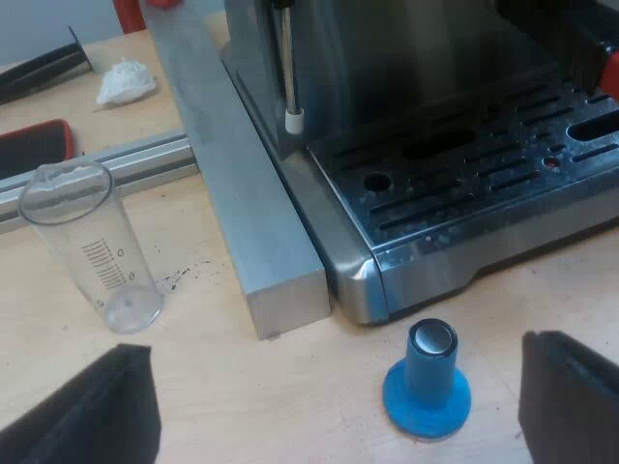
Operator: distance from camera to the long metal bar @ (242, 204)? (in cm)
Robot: 39.6cm from the camera.
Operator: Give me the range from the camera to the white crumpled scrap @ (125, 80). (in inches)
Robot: Looks like 22.0in.
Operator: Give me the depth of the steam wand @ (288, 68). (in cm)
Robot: Roughly 37.1cm from the viewpoint.
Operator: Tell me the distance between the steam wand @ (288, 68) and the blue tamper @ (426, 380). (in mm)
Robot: About 207mm.
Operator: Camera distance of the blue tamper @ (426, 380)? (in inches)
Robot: That's 12.1in.
